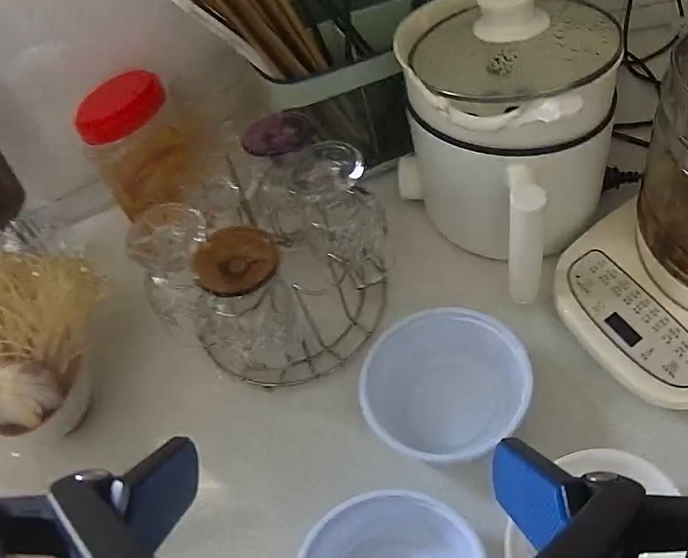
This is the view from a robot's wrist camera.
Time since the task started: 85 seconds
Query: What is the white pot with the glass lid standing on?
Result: The white pot is standing on the pale countertop.
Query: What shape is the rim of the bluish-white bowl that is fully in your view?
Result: Round
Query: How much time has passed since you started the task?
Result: 85 seconds have passed since I started the task.
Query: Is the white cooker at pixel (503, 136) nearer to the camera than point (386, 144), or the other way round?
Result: The white cooker at pixel (503, 136).
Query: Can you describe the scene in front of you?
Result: I see a pale countertop with plastic bowls, a wire rack of glass vessels, and a jar with a red lid. Towards the back there is a white electric pot and a container holding chopsticks, with part of another appliance on the right. The two jaws of a gripper show at the bottom corners.
